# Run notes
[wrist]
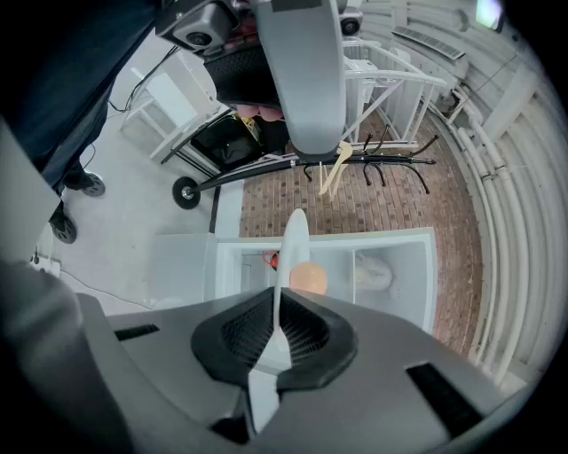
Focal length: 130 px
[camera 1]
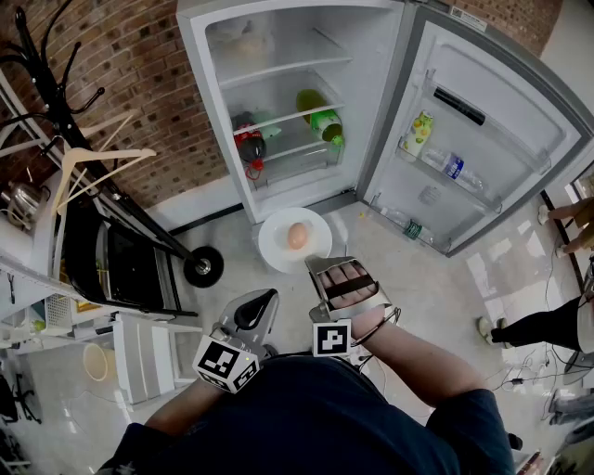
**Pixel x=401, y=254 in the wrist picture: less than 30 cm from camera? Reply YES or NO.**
NO

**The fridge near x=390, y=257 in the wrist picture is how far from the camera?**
Its depth is about 53.7 cm.

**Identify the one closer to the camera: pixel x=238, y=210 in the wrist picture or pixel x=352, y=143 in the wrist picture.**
That's pixel x=352, y=143 in the wrist picture.

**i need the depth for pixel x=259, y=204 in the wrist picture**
Approximately 121.5 cm.

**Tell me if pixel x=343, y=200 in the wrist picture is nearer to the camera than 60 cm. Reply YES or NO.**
NO

